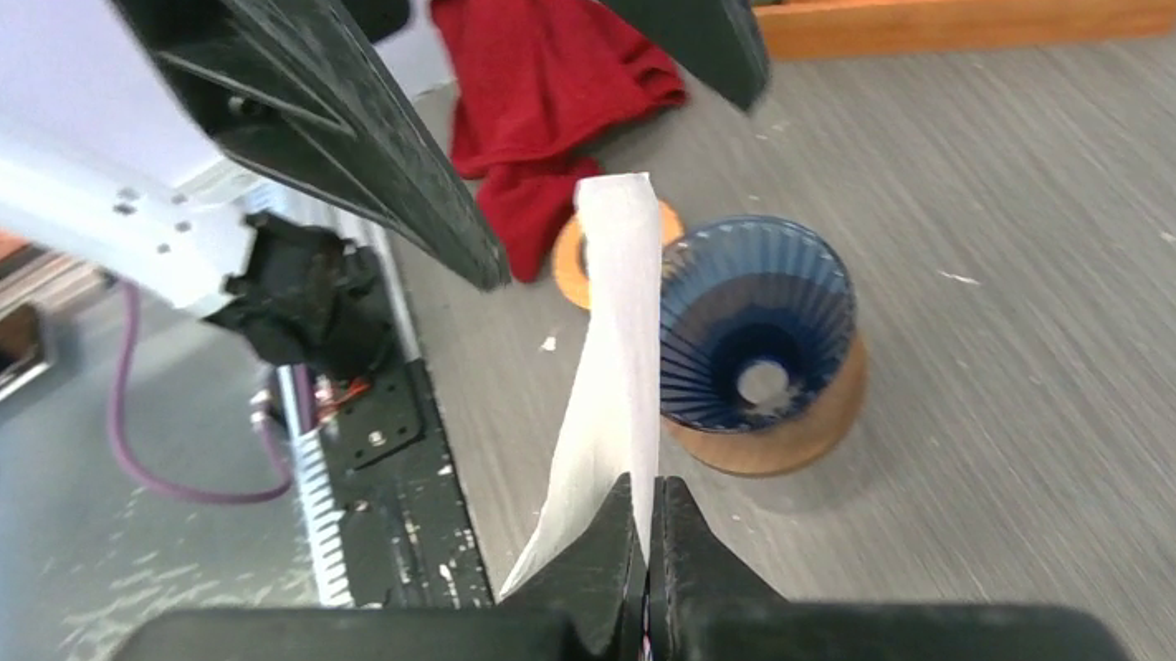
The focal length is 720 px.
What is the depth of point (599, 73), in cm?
56.9
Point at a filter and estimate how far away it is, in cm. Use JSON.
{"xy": [761, 344], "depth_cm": 34.7}
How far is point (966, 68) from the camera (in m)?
0.521
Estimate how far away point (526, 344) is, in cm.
55.2
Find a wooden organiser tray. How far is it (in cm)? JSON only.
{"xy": [809, 38], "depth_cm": 54.6}
